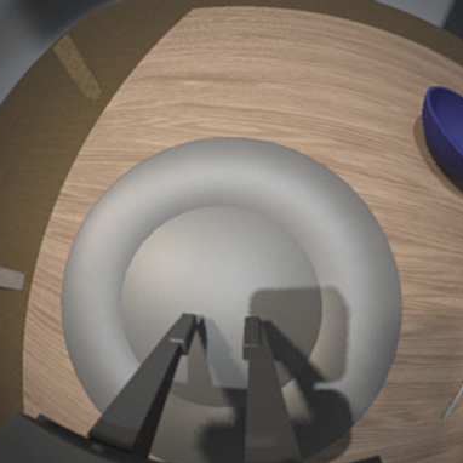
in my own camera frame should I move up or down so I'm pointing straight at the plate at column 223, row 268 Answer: up
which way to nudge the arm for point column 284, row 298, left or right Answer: right
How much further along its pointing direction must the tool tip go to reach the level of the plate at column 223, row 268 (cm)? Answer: 2
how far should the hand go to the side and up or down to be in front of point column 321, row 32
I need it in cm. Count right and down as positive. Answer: [10, -25]
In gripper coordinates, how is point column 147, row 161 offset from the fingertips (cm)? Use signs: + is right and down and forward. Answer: [-5, -8, 5]
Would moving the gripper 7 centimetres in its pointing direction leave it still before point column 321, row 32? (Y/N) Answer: Y.
